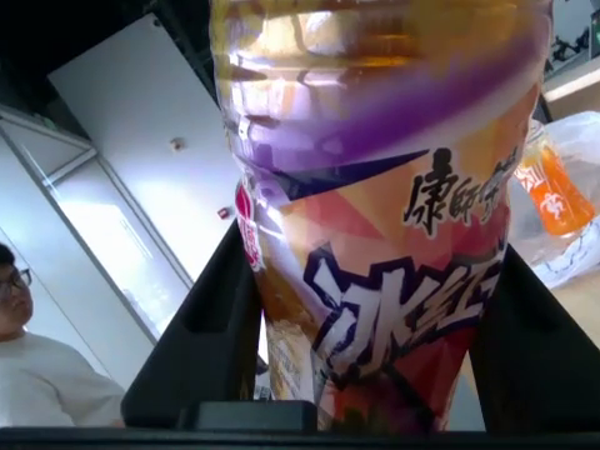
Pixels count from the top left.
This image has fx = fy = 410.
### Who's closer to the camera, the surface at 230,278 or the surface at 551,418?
the surface at 551,418

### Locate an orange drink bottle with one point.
549,188

